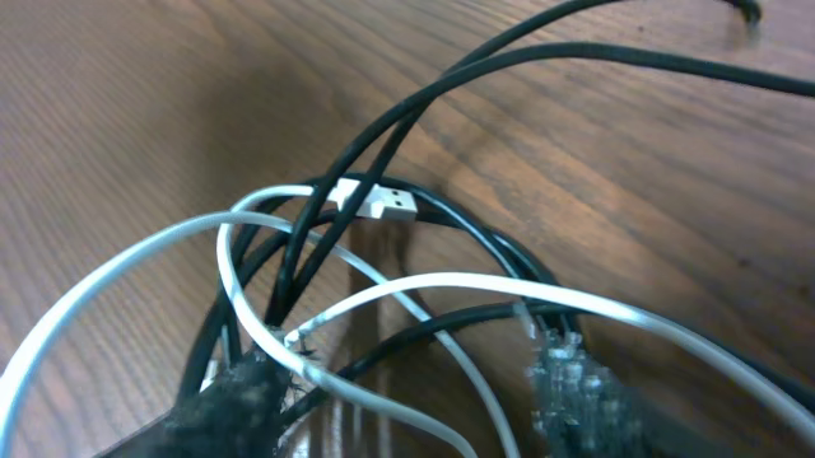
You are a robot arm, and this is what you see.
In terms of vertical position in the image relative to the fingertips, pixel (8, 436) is further down.
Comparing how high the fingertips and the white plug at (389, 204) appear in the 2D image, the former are lower.
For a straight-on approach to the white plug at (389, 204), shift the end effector 5 mm left and 23 mm up.
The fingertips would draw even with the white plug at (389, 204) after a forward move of 52 mm.
